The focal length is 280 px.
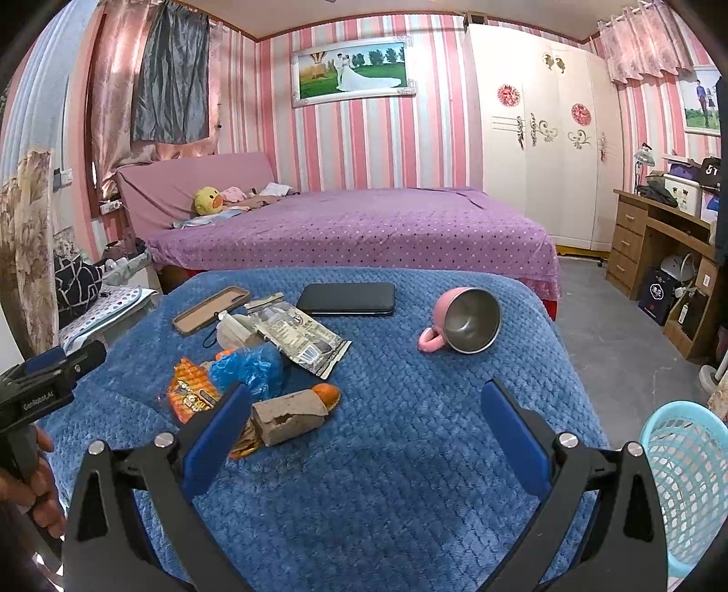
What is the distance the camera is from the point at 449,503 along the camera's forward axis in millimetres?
162

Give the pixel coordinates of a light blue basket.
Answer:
[687,477]

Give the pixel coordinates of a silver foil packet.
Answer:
(300, 337)

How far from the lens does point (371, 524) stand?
0.154 m

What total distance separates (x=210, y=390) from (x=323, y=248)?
2.894 feet

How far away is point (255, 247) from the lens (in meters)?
1.143

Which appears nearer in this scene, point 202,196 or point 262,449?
point 262,449

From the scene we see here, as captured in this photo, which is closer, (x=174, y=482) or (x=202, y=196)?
(x=174, y=482)

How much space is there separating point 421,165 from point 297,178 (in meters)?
1.368

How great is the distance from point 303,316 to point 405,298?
0.173 metres

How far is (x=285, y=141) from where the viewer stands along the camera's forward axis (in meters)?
2.714

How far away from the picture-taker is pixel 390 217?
113.9 centimetres

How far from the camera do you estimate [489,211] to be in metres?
1.233

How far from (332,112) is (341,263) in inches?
91.41

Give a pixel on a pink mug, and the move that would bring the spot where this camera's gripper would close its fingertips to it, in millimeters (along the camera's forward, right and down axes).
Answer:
(464,325), offset (215, 127, -3)

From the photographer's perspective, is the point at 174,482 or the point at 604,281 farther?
the point at 604,281

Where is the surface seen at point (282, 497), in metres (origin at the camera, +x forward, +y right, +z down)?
(0.174, -0.065, 0.156)

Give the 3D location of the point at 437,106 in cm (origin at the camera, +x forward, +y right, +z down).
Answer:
(229.2, 73.9, -196.0)

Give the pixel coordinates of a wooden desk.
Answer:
(655, 246)

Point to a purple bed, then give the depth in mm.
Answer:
[364,227], 1079 mm

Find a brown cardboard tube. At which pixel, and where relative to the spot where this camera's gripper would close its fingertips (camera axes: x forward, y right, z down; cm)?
[290,416], offset (7.6, -6.0, 5.7)

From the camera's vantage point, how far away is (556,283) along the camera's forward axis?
91.7cm

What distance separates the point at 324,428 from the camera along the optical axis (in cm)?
24.1
